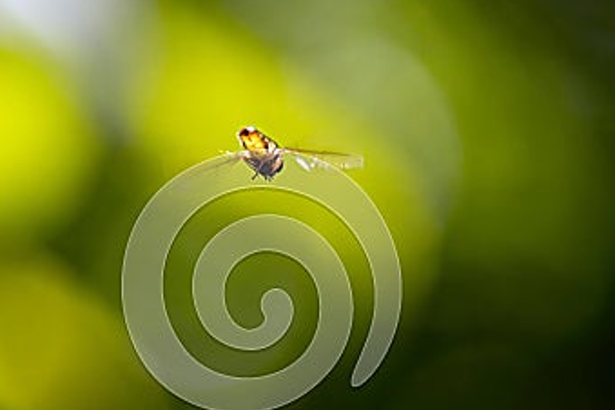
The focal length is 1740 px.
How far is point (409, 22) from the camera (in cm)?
21.1
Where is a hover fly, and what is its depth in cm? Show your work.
Position in the image: (276, 156)
Endpoints: (229, 155), (361, 165)
Apparent size = sqrt((361 - 229)^2 + (165 - 155)^2) = 132 px
Actual size ≈ 1.6 cm
Depth = focal length * actual size / apparent size = 1740 * 1.6 / 132 = 21.1 cm
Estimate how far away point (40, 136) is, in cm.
20.4
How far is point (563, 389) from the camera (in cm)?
21.1
